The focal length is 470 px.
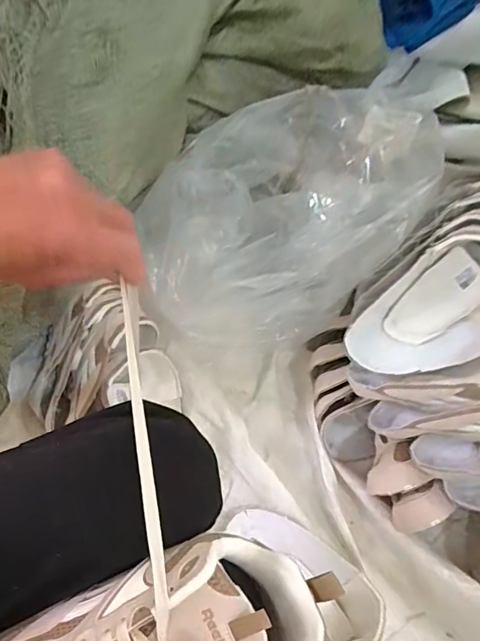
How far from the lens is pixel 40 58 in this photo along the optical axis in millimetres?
510

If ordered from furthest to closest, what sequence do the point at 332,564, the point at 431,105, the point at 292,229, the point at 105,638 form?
the point at 431,105 → the point at 292,229 → the point at 332,564 → the point at 105,638

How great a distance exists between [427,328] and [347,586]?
1.174 feet

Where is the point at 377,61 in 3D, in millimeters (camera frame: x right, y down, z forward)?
(216, -424, 1079)

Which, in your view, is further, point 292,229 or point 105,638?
point 292,229

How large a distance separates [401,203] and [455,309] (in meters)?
0.15

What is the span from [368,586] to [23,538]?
0.48 metres

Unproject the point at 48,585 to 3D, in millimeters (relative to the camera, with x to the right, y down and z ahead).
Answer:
(-125, 174, 263)

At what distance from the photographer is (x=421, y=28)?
116.8 centimetres

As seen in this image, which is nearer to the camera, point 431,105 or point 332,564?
point 332,564

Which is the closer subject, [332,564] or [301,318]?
[332,564]

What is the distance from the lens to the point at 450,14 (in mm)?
1170

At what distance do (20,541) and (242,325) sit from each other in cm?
48.7

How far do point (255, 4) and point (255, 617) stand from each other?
0.96 m

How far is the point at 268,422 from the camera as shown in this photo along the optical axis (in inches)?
29.46

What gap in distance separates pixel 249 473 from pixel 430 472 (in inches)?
8.90

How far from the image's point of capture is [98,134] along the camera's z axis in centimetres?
56.7

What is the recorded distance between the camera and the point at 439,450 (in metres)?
0.65

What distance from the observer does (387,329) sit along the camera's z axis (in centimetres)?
72.4

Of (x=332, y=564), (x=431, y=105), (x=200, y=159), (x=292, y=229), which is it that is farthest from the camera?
(x=431, y=105)

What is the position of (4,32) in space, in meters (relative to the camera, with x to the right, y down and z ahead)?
(-0.221, -0.251, 0.477)

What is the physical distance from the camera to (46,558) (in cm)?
26.4

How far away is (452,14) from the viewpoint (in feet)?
3.86
